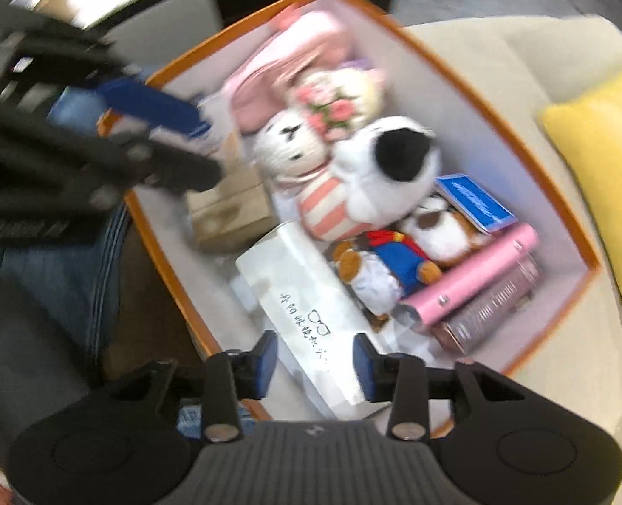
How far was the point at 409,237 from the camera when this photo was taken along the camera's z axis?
0.743ft

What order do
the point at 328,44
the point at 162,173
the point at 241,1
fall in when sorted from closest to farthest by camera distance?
the point at 162,173 → the point at 328,44 → the point at 241,1

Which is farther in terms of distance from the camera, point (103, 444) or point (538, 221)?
point (538, 221)

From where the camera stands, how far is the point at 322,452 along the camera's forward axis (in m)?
0.050

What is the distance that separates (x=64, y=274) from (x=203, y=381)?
0.918 feet

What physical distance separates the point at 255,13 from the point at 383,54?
0.386 feet

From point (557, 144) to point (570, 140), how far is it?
0.075 ft

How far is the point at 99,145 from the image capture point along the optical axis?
0.316 ft

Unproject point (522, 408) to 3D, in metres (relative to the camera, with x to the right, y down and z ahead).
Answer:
(0.049, 0.036, 0.056)

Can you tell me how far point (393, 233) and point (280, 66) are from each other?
17.2cm

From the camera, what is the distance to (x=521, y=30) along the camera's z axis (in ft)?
1.091

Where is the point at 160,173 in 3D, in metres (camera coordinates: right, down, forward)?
(-0.068, -0.036, 0.131)

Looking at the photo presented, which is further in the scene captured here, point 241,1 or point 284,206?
point 241,1

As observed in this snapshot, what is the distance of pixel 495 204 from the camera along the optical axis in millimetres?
219

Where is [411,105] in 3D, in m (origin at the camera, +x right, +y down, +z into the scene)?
(0.087, -0.130, 0.251)

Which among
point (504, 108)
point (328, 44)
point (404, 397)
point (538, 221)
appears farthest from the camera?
point (504, 108)

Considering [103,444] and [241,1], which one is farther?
[241,1]

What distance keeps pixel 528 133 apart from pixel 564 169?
0.064 meters

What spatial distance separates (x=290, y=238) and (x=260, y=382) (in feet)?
0.467

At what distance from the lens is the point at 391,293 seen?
0.695 feet

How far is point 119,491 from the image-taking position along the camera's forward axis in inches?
1.36

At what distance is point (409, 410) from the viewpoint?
0.209 ft

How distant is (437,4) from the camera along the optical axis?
0.866 m
